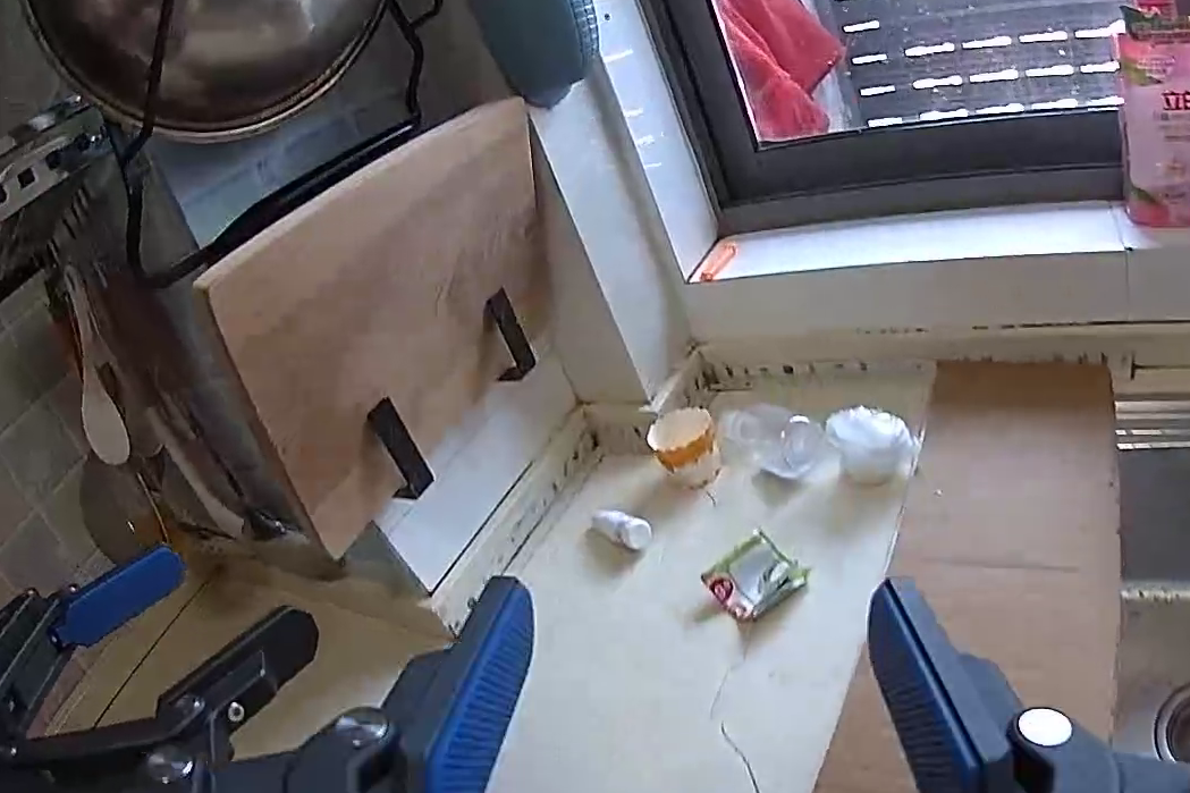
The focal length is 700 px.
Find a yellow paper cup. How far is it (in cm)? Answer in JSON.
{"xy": [685, 445], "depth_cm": 58.1}
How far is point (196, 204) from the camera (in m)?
0.347
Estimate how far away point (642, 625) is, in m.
0.492
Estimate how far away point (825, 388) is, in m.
0.661
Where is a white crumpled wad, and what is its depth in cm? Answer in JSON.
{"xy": [872, 439], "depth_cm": 51.1}
